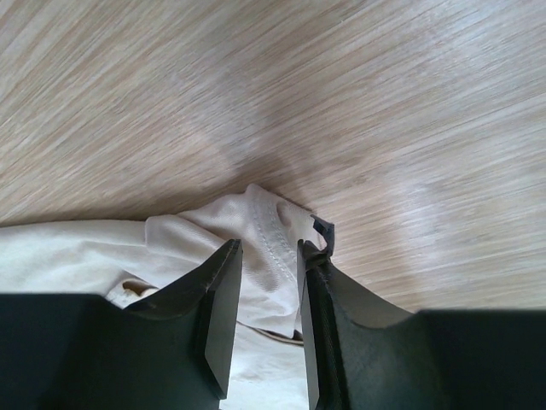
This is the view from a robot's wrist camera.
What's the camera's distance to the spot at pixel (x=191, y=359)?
6.3 centimeters.
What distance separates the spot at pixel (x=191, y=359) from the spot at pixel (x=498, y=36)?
About 13.5 centimeters.
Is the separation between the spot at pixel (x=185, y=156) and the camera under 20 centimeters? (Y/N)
Y
